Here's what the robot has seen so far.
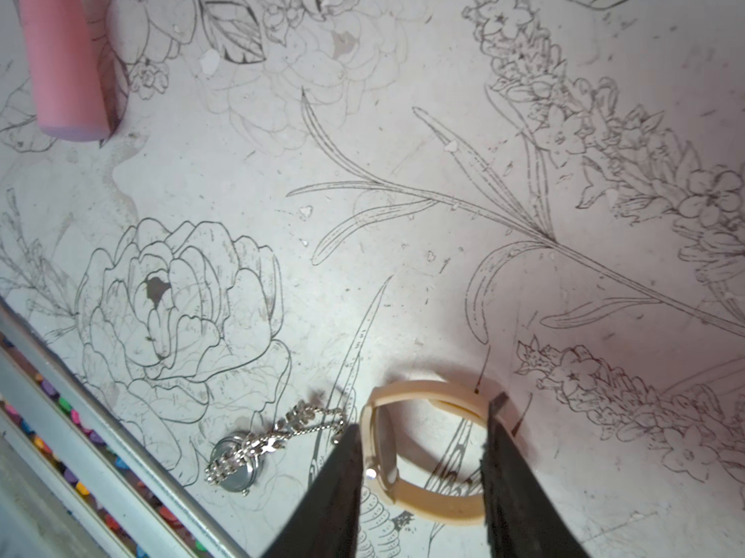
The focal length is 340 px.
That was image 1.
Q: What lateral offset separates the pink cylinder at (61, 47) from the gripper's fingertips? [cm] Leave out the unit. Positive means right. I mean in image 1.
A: -17.3
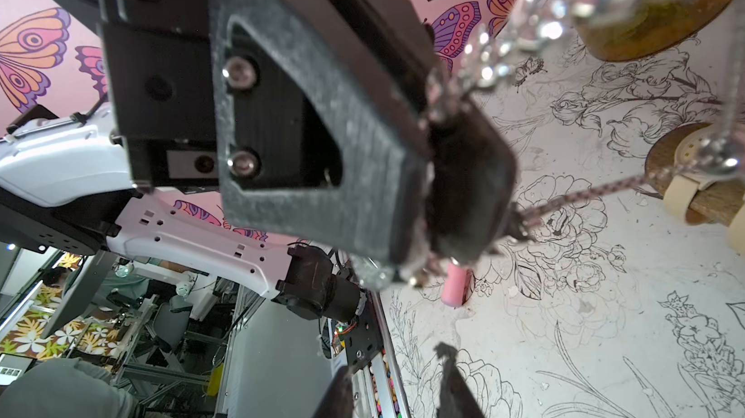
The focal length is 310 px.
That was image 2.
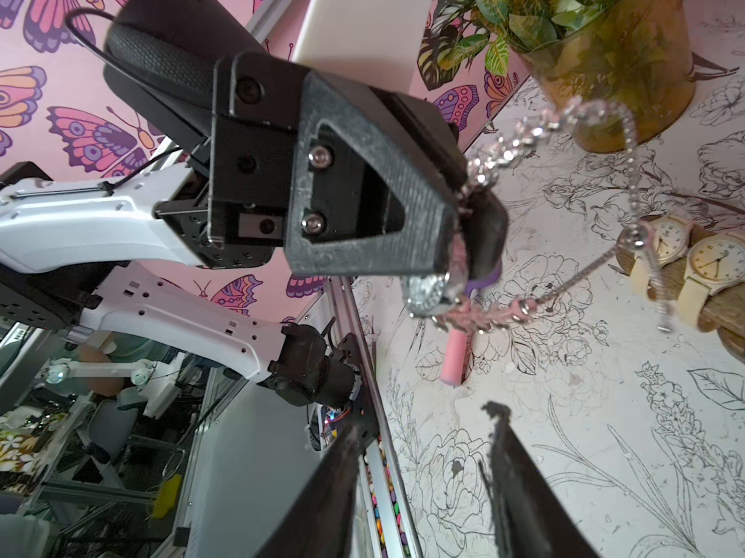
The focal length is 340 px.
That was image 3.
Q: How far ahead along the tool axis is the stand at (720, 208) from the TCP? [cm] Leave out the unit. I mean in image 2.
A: 9.9
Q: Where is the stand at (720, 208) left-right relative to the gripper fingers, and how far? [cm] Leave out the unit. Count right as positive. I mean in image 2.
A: 19.0
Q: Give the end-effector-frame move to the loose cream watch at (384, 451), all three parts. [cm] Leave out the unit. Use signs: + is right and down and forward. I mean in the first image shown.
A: (-1.7, 5.0, 3.2)
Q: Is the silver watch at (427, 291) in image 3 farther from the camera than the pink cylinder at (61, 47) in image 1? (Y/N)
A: N
